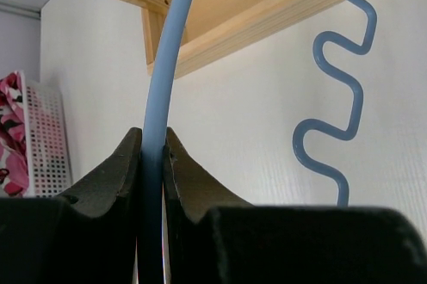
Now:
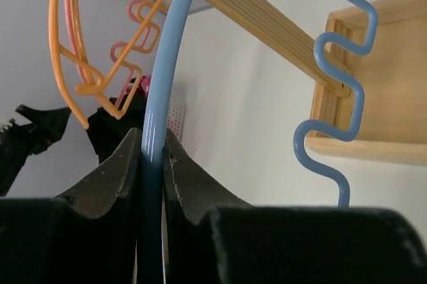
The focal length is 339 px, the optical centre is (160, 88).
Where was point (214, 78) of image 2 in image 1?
[77, 55]
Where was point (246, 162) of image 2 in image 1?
[120, 121]
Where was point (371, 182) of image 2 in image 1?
[217, 82]
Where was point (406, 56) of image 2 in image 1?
out of view
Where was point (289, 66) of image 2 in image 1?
[129, 10]
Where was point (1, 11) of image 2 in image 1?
out of view
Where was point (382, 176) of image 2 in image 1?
[223, 72]
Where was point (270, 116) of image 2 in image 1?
[127, 66]
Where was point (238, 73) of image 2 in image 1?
[93, 40]
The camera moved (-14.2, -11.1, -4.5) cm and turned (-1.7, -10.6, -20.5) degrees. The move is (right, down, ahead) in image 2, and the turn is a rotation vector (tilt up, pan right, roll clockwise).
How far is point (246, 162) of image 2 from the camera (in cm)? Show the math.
Same point in image 1: (120, 121)
Lens distortion: small
With the camera's turn undone = (120, 121) rotated by (1.7, 10.6, 20.5) degrees = (174, 106)
Parallax in x = 174 − 246 = -72 px
Pixels from centre = 174 − 160 = 14 px
Depth = (focal length × move right − pixels from centre × move ahead) ÷ parallax = (339 × (-14.2) − 14 × (-4.5)) ÷ (-72) = (-4813.8 − (-63)) ÷ (-72) = -4750.8 ÷ (-72) = 66.0 cm
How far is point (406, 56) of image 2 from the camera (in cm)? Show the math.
Same point in image 1: out of view, so can't triangulate
Estimated depth ≈ 48.9 cm
